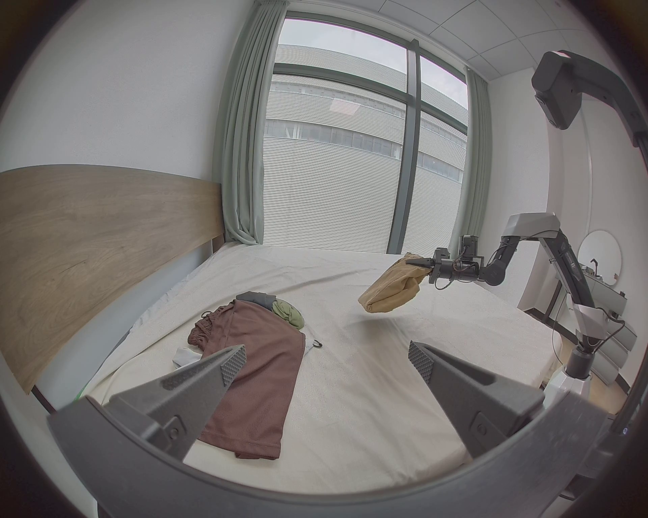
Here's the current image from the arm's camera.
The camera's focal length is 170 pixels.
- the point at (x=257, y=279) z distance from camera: 31.8 in
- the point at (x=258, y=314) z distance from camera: 19.9 in
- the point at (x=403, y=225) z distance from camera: 65.0 in
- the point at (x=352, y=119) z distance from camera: 52.3 in
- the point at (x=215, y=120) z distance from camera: 37.5 in
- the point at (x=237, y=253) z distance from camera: 44.1 in
